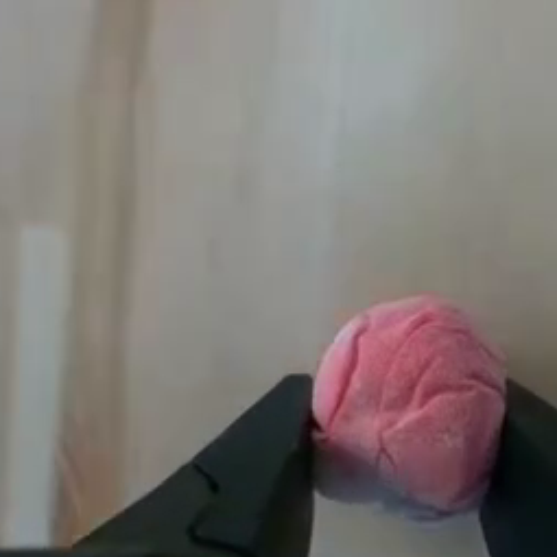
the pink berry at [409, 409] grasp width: 1.0 inches
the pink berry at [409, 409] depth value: 3.4 inches
